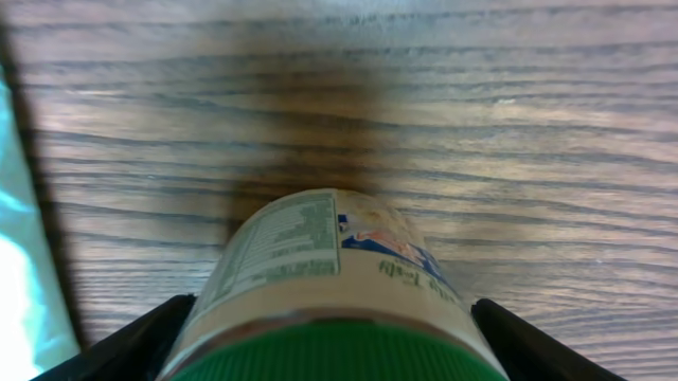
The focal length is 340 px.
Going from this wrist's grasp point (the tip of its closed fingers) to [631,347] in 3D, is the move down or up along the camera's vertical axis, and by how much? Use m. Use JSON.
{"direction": "down", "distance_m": 0.026}

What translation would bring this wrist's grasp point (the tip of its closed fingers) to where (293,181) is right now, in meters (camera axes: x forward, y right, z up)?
(0.009, -0.012, 0.037)

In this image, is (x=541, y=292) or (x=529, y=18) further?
(x=541, y=292)

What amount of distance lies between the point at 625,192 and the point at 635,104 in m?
0.03

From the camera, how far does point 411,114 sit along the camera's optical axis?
0.10m

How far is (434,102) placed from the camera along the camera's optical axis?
0.322 feet

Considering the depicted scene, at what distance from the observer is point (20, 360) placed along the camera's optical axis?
9.8cm

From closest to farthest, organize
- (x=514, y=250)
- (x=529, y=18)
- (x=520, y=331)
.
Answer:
(x=520, y=331) → (x=529, y=18) → (x=514, y=250)

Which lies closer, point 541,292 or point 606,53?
point 606,53

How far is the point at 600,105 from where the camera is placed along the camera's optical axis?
10.1 centimetres

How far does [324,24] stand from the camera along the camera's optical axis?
9.0cm

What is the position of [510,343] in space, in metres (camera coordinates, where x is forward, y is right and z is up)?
(0.074, 0.038, -0.033)

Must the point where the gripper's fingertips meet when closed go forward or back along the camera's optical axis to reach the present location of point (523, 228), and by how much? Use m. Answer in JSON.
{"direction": "forward", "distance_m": 0.018}

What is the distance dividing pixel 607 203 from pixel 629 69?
0.04 m

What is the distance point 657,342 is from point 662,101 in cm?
9.4

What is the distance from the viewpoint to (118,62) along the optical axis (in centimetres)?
9.1

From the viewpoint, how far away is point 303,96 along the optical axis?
0.10 metres

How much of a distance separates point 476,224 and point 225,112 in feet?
0.28

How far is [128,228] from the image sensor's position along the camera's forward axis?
10.6 cm

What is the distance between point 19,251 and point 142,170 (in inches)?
1.42

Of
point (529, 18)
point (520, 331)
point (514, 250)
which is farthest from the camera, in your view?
point (514, 250)

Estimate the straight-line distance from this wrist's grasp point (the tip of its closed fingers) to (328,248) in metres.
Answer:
0.04

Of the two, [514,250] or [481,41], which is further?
[514,250]

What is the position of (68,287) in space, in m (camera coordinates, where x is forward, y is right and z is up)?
(0.111, -0.088, -0.032)

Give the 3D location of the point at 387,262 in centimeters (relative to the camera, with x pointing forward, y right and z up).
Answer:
(6.3, 0.9, -1.4)

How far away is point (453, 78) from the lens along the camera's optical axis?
9.6 cm
